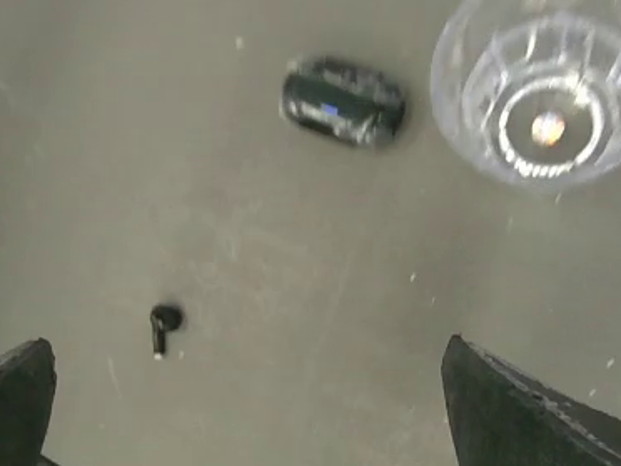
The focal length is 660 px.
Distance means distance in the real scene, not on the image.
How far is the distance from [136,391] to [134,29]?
226 mm

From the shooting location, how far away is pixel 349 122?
1.093 ft

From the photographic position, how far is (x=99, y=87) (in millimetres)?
417

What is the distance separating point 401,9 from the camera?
356 millimetres

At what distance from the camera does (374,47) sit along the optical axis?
358 mm

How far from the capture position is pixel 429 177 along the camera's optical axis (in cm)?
34.1

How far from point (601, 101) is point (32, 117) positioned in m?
0.344

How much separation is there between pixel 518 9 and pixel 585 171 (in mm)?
84

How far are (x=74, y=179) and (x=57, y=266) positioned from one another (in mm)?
57

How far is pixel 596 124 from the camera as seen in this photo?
314 mm

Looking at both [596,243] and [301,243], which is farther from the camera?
[301,243]

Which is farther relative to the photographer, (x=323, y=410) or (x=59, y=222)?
(x=59, y=222)

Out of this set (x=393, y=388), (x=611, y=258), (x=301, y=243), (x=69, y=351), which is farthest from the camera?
(x=69, y=351)

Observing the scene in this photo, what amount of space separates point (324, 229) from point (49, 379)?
22.9 centimetres

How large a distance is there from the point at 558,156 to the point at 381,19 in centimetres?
11.8

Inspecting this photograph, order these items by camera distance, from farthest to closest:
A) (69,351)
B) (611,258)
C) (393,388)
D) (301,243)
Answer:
(69,351) → (301,243) → (393,388) → (611,258)

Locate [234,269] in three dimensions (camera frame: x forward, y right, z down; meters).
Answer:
(0.373, -0.044, 0.021)

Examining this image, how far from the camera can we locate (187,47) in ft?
1.304

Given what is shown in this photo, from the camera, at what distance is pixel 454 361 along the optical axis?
0.143m

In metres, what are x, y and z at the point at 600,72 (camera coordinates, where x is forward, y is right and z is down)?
(0.309, 0.131, -0.072)

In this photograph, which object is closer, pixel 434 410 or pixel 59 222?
pixel 434 410

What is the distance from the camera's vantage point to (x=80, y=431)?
1.301ft

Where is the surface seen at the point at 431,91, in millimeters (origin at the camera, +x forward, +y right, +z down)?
(344, 61, -72)
